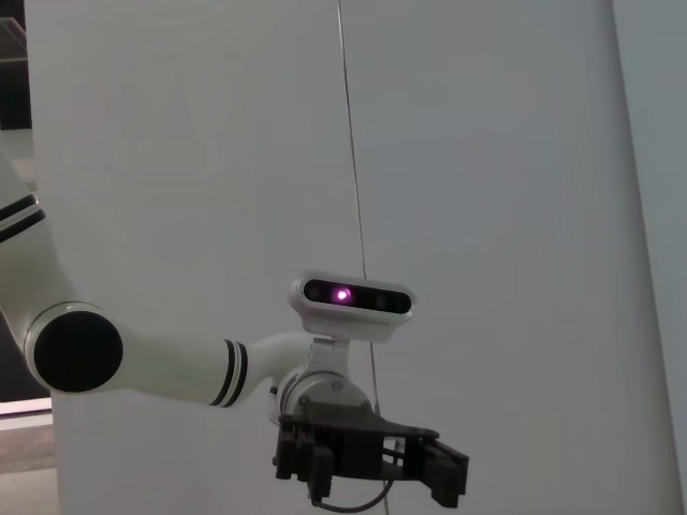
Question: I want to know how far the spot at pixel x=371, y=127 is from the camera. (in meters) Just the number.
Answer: 0.844

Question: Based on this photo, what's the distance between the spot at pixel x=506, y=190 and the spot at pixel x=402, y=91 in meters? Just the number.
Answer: 0.188

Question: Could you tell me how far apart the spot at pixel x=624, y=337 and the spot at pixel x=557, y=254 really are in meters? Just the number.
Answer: 0.140

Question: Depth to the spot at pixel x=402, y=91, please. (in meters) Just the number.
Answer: 0.849

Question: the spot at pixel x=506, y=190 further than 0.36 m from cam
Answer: Yes

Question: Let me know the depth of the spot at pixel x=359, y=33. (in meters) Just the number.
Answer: 0.846

